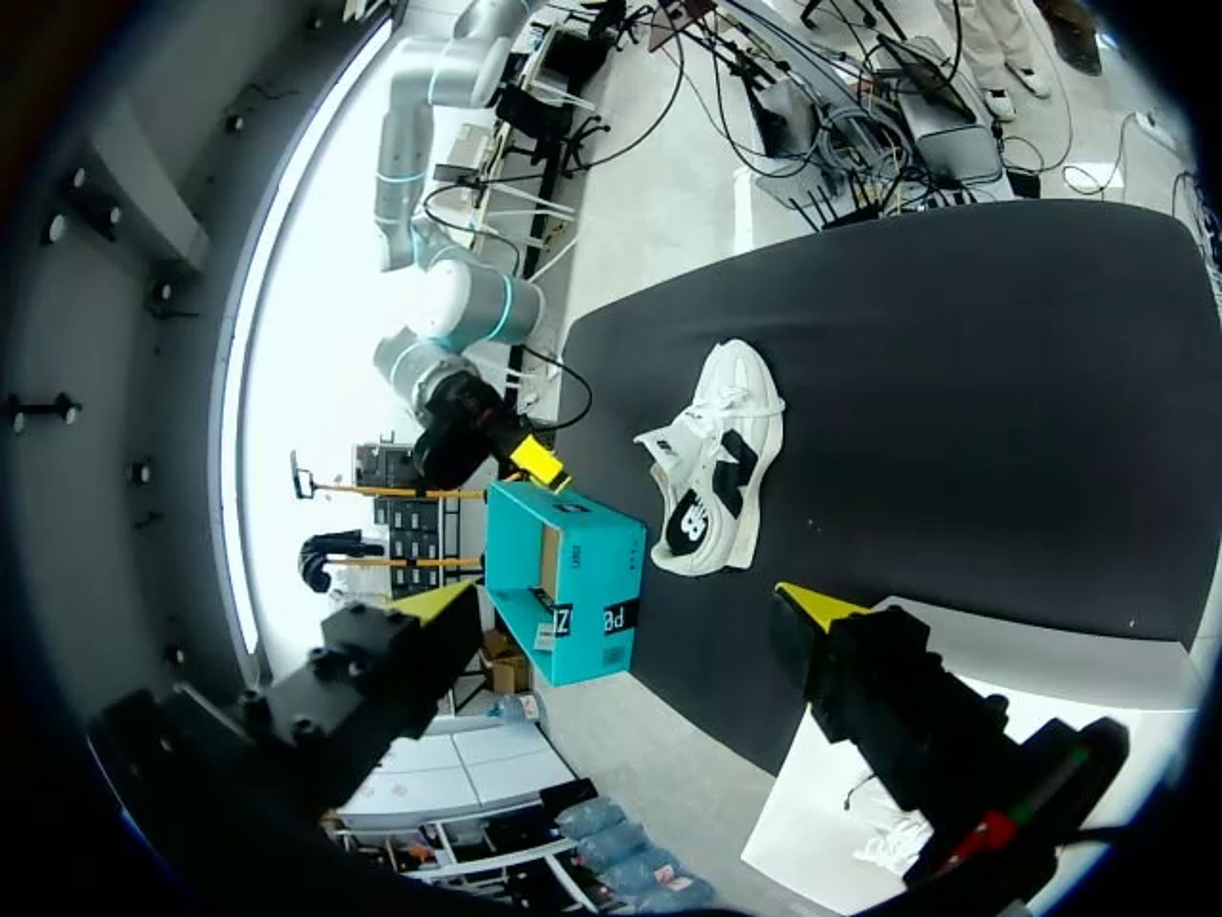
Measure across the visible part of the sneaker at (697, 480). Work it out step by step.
True span: about 27.7 cm
Edge pixels: (675, 571), (733, 341)
Span in the image = sqrt((733 - 675)^2 + (571 - 341)^2) = 237 px
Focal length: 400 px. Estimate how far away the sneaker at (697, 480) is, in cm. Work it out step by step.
Depth = focal length * true span / span in the image = 400 * 27.7 / 237 = 46.8 cm
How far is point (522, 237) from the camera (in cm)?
331.5
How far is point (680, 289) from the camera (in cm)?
61.8
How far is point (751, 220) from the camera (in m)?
1.39
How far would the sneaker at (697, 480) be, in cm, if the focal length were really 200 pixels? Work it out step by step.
Depth = focal length * true span / span in the image = 200 * 27.7 / 237 = 23.4 cm
